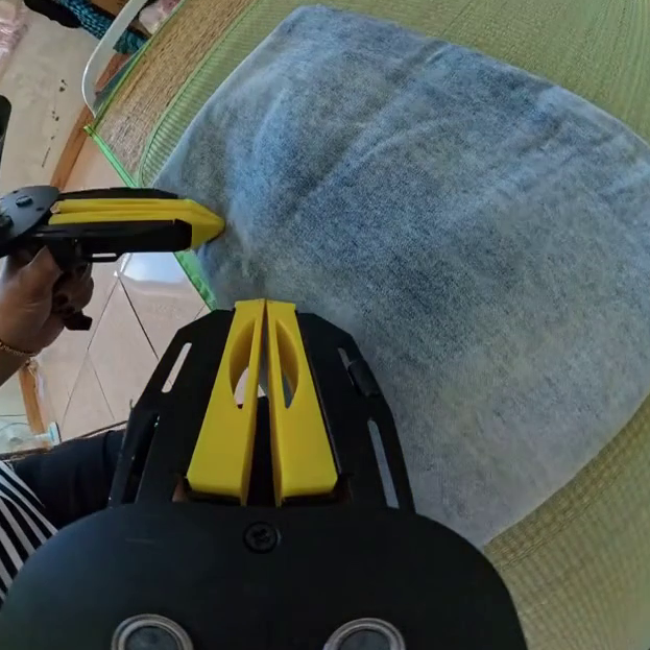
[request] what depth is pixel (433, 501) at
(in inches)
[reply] That's 5.9 in.
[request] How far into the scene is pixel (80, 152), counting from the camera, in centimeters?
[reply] 155.8 cm.
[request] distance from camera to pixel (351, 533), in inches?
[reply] I'd estimate 1.9 in.
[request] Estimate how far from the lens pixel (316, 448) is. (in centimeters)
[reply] Looks like 6.9 cm.
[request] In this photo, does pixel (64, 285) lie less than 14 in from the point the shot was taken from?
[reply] Yes.
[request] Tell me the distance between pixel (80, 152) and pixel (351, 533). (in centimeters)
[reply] roughly 284.6 cm
